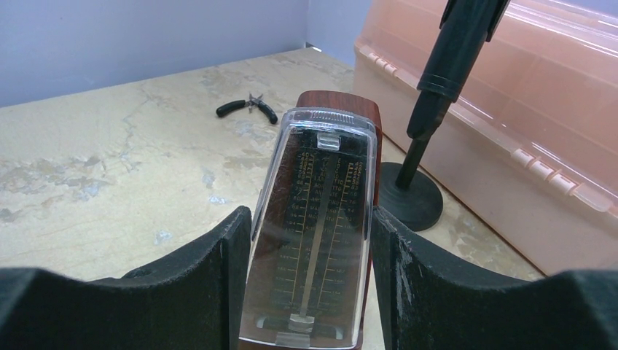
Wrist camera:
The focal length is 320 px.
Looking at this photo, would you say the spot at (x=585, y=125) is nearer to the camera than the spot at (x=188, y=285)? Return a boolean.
False

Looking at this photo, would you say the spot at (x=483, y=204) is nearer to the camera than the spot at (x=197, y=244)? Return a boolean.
False

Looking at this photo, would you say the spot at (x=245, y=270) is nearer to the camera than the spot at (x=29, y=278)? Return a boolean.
False

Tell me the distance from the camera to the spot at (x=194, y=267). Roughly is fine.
3 inches.

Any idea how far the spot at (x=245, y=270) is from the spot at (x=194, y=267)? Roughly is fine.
2 inches.

